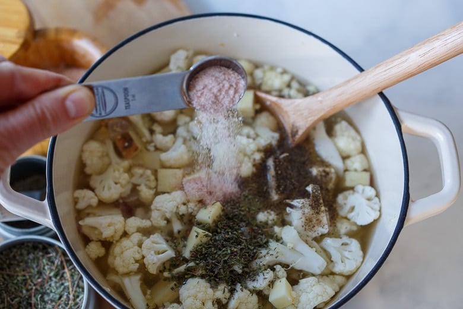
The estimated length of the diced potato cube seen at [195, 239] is 2.1cm.
